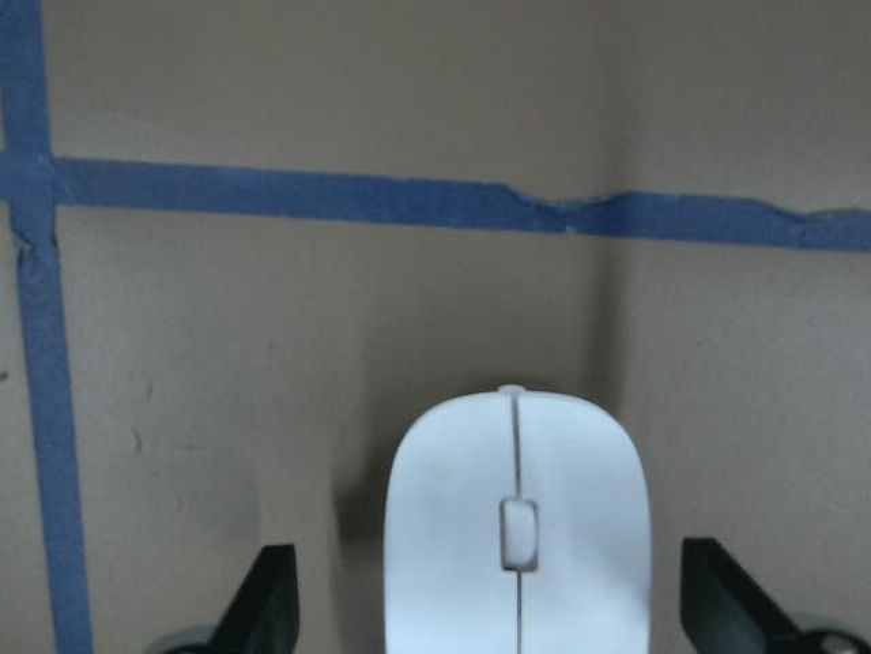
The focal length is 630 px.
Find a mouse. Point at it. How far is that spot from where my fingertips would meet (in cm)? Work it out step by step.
Where the fingertips would meet: at (484, 555), depth ≈ 16.0 cm
Mouse: at (519, 507), depth ≈ 13.0 cm
Ahead = object depth - fingertip depth = 13.0 - 16.0 = -3.0 cm
Right of the fingertips ≈ 0.5 cm
Down from the fingertips ≈ -2.1 cm
Total distance = √(ahead² + right² + down²) = √((-3.0)² + 0.5² + (-2.1)²) = 3.7 cm
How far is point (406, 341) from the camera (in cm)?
14.4
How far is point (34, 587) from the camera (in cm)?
16.1
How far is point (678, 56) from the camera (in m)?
0.129
